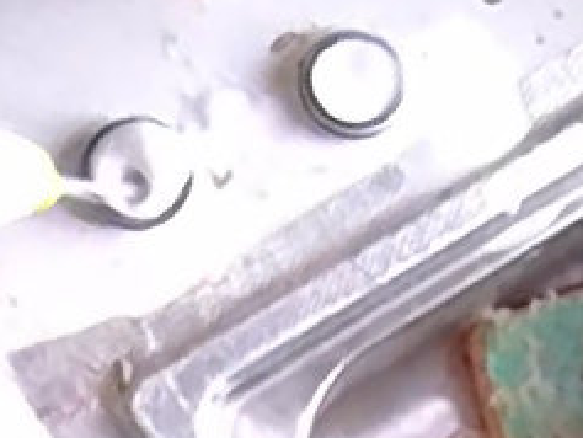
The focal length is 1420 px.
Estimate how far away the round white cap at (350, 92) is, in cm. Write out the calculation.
Edges: (350, 29), (350, 140)
Actual size ≈ 4.2 cm
Size in pixels = 140 - 29 = 111 px
Distance from the camera = focal length × actual size / size in pixels = 1420 × 4.2 / 111 = 53.7 cm
